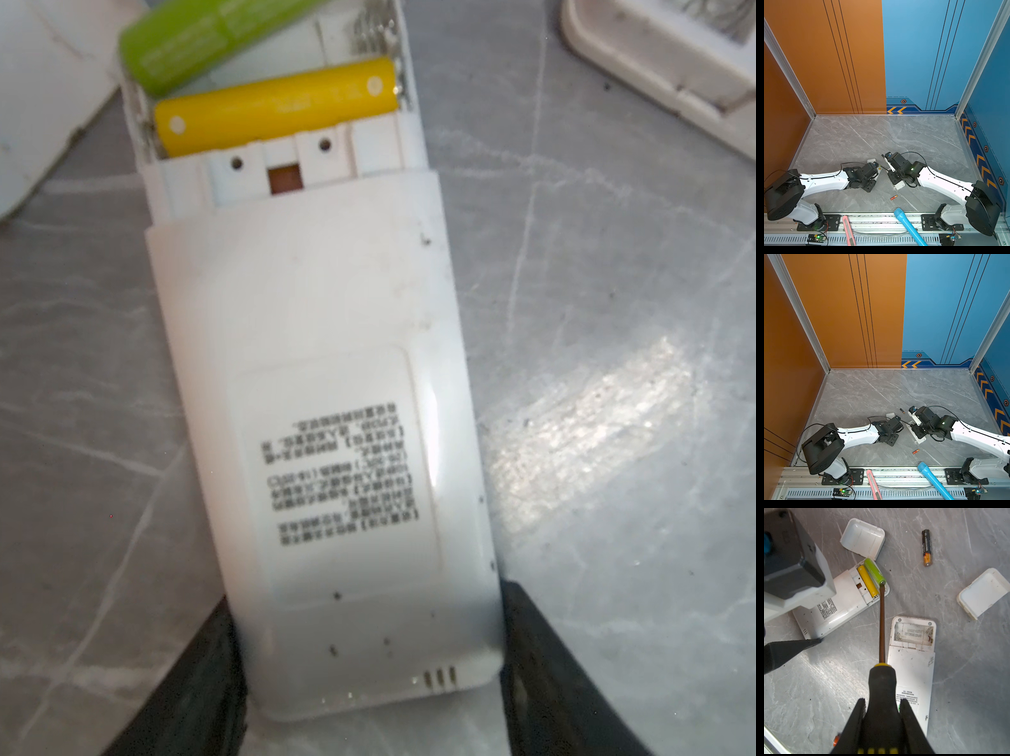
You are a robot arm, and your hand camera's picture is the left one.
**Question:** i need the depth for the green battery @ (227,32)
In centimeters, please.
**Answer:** Around 7.4 cm.

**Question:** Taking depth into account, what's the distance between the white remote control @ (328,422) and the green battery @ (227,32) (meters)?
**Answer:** Roughly 0.066 m in a straight line.

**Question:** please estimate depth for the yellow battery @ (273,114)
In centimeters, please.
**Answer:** Maybe 7.4 cm.

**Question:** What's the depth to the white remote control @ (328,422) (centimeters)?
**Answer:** 7.6 cm or so.

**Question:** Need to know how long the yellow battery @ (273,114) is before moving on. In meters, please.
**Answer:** Best guess, 0.042 m.

